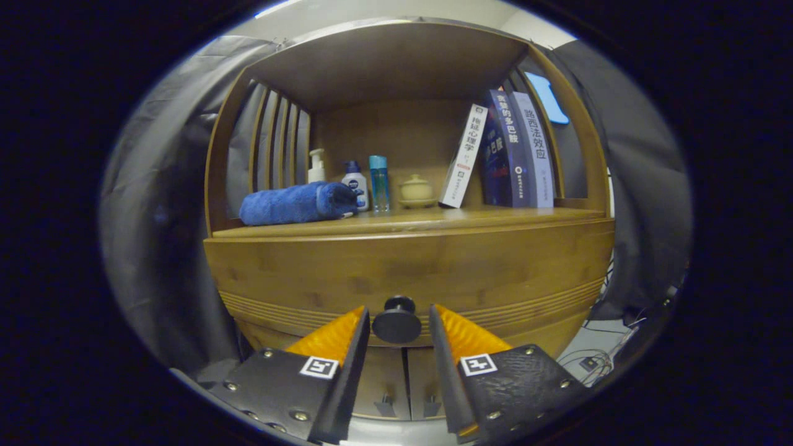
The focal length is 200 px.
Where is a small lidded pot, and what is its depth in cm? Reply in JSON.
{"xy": [416, 191], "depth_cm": 40.9}
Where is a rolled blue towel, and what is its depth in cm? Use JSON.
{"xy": [296, 203], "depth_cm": 24.0}
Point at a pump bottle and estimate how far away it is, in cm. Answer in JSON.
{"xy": [316, 166], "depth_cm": 44.4}
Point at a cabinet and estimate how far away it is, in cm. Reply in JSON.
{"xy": [396, 371], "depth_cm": 17.8}
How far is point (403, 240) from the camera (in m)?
0.163
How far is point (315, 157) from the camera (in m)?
0.437
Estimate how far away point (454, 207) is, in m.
0.359
